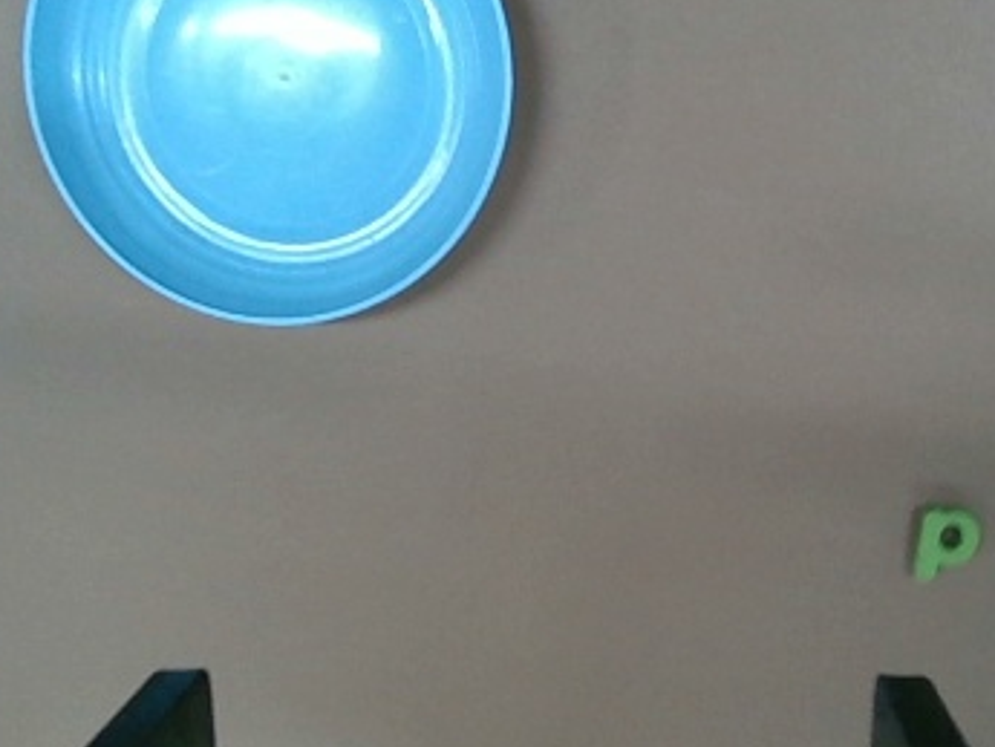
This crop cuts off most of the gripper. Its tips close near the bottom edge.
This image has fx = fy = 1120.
Input: How far must I push the gripper forward so the fingertips line up with the blue plate at (272,50)?
A. 30.6 cm
B. 12.4 cm
C. 19.5 cm
D. 47.9 cm
Output: A
Input: Camera view: the blue plate at (272,50) left or right of the gripper?
A. left
B. right
Output: A
Input: Self-check: in my camera frame, up or down to aim at the blue plate at (272,50)?
A. up
B. down
Output: A
